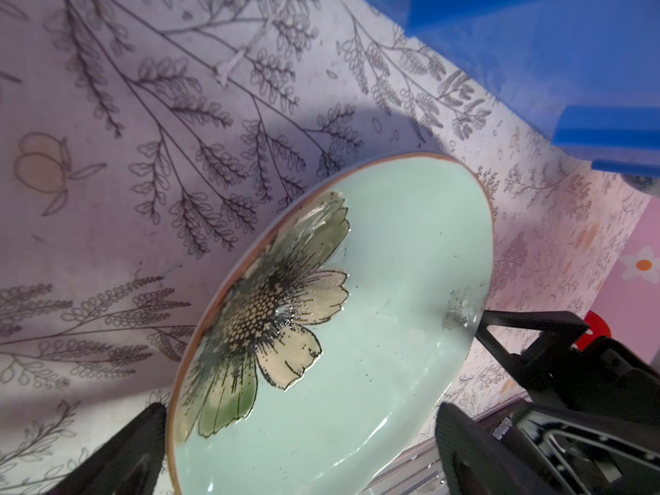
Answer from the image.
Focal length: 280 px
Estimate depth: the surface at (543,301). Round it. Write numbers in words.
Thirty-seven centimetres.
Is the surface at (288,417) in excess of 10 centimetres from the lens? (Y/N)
Y.
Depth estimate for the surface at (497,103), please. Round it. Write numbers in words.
Seventeen centimetres.
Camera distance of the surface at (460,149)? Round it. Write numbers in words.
Sixteen centimetres.
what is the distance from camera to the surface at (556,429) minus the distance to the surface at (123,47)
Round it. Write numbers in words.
Eight centimetres.
